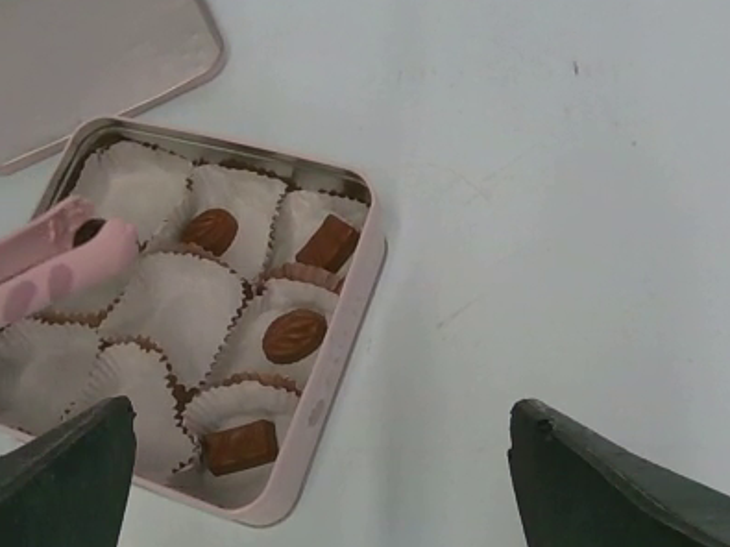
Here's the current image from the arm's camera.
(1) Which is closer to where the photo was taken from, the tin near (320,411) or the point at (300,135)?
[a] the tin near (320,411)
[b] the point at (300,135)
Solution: [a]
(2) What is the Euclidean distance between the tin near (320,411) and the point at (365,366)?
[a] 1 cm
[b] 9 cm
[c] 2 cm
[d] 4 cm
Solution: [d]
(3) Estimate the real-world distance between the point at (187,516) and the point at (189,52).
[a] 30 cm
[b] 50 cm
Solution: [a]
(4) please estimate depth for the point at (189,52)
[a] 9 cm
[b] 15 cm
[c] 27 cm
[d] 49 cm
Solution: [d]
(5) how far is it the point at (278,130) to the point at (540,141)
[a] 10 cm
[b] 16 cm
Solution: [b]
